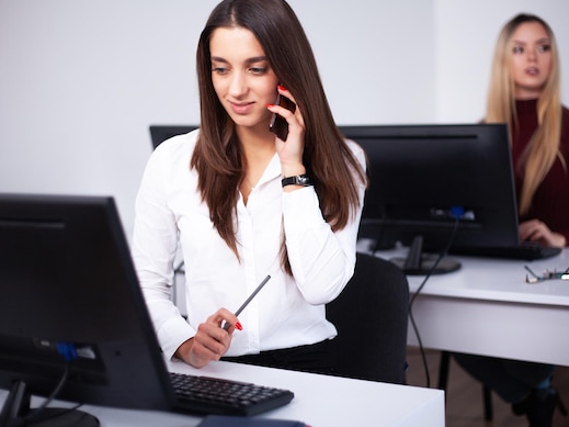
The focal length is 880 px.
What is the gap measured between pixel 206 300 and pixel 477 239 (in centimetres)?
94

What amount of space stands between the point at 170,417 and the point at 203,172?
607mm

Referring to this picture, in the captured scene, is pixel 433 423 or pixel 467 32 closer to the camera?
pixel 433 423

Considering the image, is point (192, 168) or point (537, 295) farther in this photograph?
point (537, 295)

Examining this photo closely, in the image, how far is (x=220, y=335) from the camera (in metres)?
1.51

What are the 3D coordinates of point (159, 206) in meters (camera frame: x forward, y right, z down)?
(1.80, -0.26, -0.01)

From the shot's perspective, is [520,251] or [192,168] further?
[520,251]

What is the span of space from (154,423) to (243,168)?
2.24 feet

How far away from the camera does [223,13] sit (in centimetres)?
172

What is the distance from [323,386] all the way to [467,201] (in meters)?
1.07

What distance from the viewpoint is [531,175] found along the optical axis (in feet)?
9.76

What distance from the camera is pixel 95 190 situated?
2.88m

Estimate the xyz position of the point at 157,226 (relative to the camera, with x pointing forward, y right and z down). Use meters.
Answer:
(1.80, -0.26, 0.03)

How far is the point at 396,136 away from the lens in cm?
235

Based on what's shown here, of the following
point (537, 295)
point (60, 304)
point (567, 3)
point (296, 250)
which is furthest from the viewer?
point (567, 3)

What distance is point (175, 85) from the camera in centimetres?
311

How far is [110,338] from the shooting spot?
1137 millimetres

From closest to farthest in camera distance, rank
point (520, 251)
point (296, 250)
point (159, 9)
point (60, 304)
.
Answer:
point (60, 304)
point (296, 250)
point (520, 251)
point (159, 9)

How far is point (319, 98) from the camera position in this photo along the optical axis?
180 cm

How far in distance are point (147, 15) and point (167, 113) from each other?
340 mm

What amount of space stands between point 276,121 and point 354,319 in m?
0.49

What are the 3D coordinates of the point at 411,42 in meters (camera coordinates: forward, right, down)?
(4.71, 0.68, -0.92)

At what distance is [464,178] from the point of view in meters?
2.31
